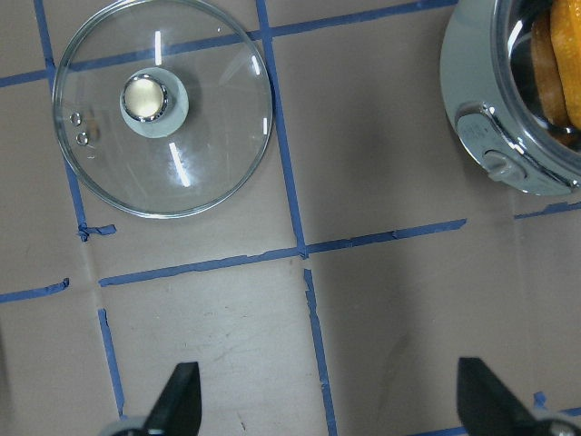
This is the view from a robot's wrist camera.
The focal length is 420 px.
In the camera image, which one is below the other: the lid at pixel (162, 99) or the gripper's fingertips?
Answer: the gripper's fingertips
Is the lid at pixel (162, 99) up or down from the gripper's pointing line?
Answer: up
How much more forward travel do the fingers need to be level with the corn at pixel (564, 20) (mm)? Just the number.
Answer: 233
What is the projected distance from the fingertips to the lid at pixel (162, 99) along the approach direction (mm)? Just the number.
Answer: 265
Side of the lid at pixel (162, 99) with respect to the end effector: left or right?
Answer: left
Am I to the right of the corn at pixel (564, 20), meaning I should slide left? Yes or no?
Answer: no
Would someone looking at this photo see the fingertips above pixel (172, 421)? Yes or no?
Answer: yes
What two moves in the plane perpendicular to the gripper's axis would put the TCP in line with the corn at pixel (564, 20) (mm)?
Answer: right by 229, then up by 212
